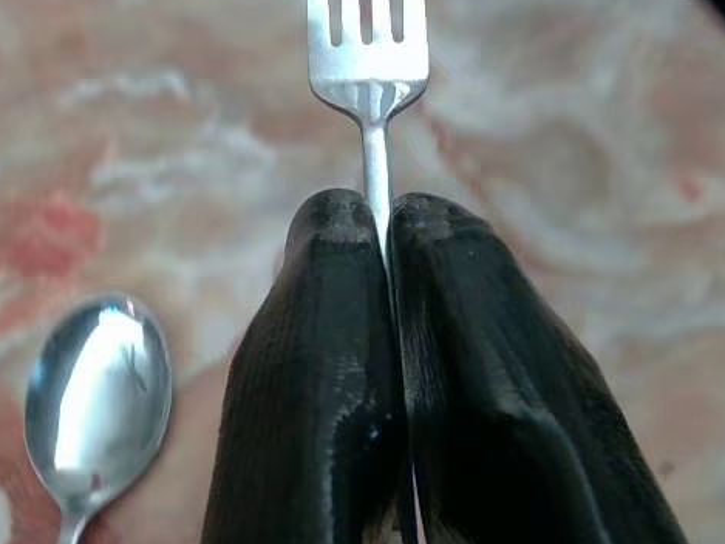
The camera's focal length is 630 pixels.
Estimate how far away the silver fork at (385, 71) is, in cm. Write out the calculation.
Actual size: about 2.3 cm
Edge pixels: (309, 74), (428, 70)
Size in pixels = sqrt((428 - 309)^2 + (74 - 70)^2) = 119 px
Depth = focal length * actual size / size in pixels = 630 * 2.3 / 119 = 12.2 cm
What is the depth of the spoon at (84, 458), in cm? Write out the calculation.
Actual size: about 3.2 cm
Edge pixels: (30, 458), (153, 458)
Size in pixels = 153 - 30 = 123 px
Depth = focal length * actual size / size in pixels = 630 * 3.2 / 123 = 16.4 cm
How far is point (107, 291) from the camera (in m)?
0.220
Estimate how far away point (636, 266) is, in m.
0.238
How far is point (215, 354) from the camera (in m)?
0.202
